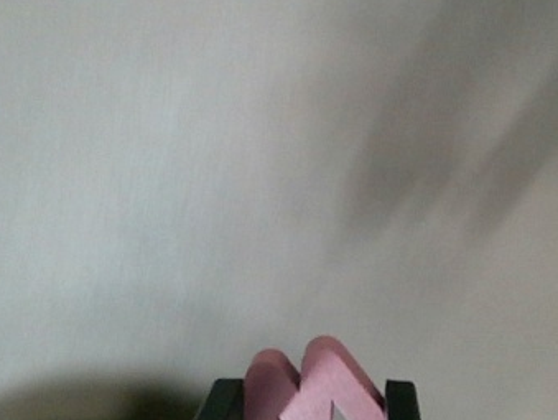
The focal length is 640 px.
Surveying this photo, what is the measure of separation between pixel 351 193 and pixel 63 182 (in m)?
0.096

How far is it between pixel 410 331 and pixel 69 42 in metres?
0.149

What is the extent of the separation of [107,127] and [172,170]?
2.4 centimetres

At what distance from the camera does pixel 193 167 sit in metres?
0.214

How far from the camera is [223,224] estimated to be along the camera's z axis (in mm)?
220

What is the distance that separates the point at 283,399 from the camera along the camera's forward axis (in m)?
0.152

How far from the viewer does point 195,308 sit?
235 millimetres

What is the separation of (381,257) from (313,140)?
0.047 m

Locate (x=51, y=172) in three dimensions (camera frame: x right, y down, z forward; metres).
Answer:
(-0.075, -0.013, 0.221)

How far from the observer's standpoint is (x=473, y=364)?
229 mm

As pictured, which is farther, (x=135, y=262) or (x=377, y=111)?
(x=135, y=262)

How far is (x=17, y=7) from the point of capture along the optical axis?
20.1 centimetres

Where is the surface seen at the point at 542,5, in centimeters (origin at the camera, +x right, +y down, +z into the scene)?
(7.8, -6.0, 17.9)

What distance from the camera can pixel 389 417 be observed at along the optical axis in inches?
5.53

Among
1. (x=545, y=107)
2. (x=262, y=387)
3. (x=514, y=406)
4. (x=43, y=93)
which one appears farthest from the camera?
(x=514, y=406)

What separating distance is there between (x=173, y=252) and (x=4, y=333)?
0.247ft

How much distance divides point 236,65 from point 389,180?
6.1 centimetres

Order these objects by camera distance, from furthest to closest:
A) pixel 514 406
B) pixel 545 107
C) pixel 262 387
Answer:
pixel 514 406, pixel 545 107, pixel 262 387

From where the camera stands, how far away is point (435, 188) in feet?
0.674

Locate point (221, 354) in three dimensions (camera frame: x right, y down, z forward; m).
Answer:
(-0.021, 0.053, 0.241)

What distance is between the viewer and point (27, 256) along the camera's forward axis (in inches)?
9.26

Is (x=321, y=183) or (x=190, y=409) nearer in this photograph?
(x=321, y=183)

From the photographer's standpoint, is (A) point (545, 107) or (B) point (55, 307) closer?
(A) point (545, 107)
